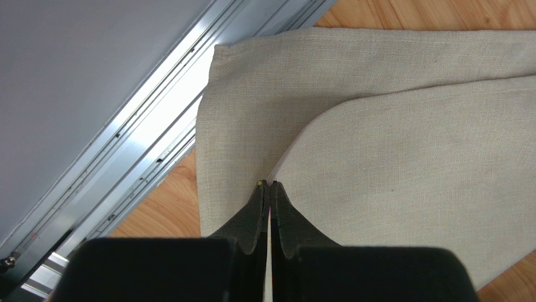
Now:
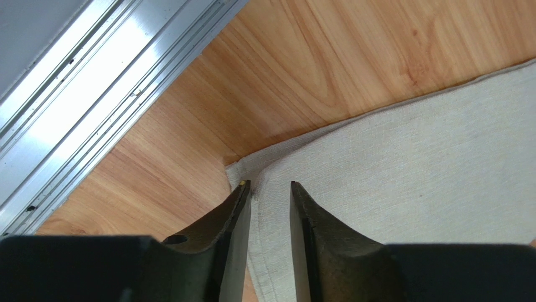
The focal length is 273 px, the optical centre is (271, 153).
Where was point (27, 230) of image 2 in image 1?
[154, 177]
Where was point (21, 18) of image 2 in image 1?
[168, 18]
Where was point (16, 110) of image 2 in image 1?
[155, 86]
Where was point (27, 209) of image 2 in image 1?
[156, 161]
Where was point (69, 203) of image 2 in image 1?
[191, 154]
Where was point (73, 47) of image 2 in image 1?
[198, 38]
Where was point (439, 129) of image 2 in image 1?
[508, 113]
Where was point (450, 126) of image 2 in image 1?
[521, 111]
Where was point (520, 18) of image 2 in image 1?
out of view
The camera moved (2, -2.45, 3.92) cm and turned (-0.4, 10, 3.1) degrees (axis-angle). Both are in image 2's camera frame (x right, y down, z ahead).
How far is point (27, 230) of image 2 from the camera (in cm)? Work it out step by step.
Match in image 1: (154, 177)
Lens distortion: small
Corrected for the turn = (154, 177) rotated by (0.4, -10, -3.1) degrees = (94, 186)
Parallax in x = 94 - 27 = 67 px
Pixels from centre = 94 - 271 = -177 px
Depth = (focal length * move right - pixels from centre * move ahead) / parallax = (273 * 2 - (-177) * 3.92) / 67 = (546 - (-693.84)) / 67 = 1239.84 / 67 = 18.5 cm
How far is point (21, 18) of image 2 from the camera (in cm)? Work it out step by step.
Match in image 1: (168, 18)
Lens distortion: small
Corrected for the turn = (168, 18) rotated by (0.4, -10, -3.1) degrees = (100, 11)
Parallax in x = 100 - 21 = 79 px
Pixels from centre = 100 - 271 = -171 px
Depth = (focal length * move right - pixels from centre * move ahead) / parallax = (273 * 2 - (-171) * 3.92) / 79 = (546 - (-670.32)) / 79 = 1216.32 / 79 = 15.4 cm
